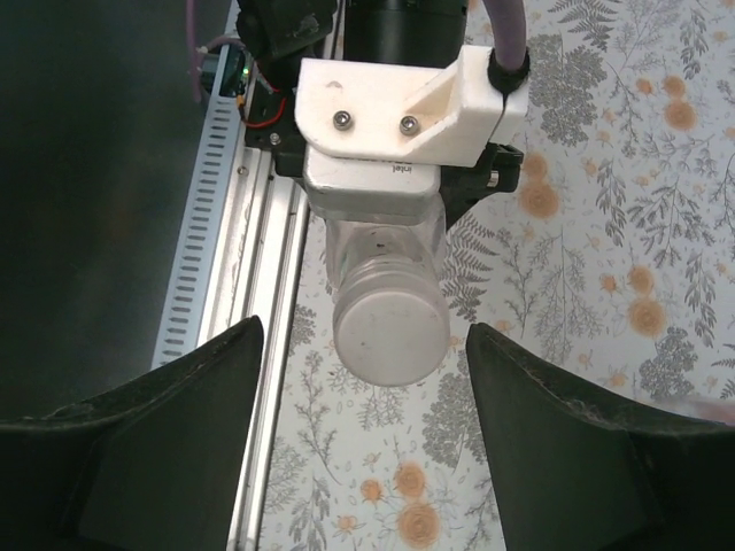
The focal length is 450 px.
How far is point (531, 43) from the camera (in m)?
0.563
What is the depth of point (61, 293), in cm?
46.3
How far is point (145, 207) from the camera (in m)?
0.488
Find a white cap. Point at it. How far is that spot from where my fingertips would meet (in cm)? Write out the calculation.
Where the fingertips would meet: pixel (364, 331), depth: about 14.9 cm
White cap: pixel (392, 312), depth: about 14.5 cm
Ahead = object depth - fingertip depth = 14.5 - 14.9 = -0.4 cm
Right of the fingertips: about 0.9 cm
Down from the fingertips: about -0.7 cm
Total distance = sqrt(ahead^2 + right^2 + down^2) = sqrt((-0.4)^2 + 0.9^2 + (-0.7)^2) = 1.2 cm
